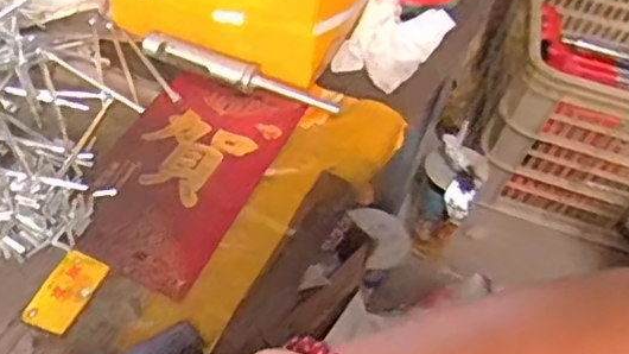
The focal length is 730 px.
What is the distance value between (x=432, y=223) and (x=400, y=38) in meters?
0.648

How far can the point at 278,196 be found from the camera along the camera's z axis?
41.4 centimetres

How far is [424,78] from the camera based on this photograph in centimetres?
121.2

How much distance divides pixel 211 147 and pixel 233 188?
2.9 centimetres

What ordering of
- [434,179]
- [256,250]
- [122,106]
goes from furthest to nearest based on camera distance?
[434,179]
[122,106]
[256,250]

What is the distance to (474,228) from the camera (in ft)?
4.006

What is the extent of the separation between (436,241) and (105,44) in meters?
0.732

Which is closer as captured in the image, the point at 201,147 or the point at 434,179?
the point at 201,147

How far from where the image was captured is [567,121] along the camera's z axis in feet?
3.541

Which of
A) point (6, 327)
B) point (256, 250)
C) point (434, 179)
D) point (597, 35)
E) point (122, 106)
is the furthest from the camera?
point (597, 35)

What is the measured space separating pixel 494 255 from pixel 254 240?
83.7 cm

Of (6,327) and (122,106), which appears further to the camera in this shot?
(122,106)

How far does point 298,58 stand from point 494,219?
82.0cm

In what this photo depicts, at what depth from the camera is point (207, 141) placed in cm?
42.7

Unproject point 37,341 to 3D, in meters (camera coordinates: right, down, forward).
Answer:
(-0.132, 0.078, 0.335)

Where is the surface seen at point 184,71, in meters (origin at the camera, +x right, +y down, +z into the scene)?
(-0.087, -0.070, 0.474)

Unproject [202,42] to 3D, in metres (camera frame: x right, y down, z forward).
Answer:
(-0.074, -0.088, 0.468)

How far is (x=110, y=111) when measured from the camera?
1.443 ft

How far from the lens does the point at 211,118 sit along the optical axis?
17.61 inches

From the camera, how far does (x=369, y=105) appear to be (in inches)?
18.59

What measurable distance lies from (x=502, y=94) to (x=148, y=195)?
930 millimetres

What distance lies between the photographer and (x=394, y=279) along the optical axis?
110.7 cm

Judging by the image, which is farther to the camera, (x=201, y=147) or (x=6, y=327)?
(x=201, y=147)
